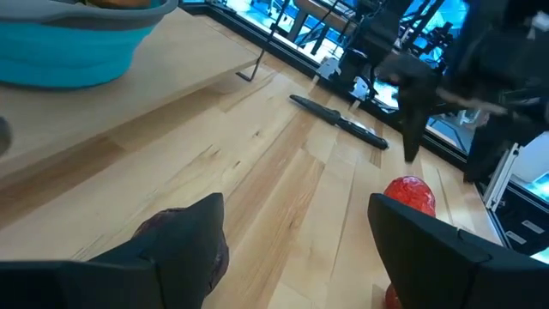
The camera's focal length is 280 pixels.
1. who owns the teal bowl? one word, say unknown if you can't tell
Unknown
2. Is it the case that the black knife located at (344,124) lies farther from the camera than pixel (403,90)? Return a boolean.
True
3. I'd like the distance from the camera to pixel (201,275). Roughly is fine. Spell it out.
Three inches
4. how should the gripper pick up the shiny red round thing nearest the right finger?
Close gently around its sides so it doesn't get bruised or roll away.
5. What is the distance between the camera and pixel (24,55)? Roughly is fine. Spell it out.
Seven inches
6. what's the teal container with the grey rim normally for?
It's normally used for holding or carrying things, such as food or dishes.
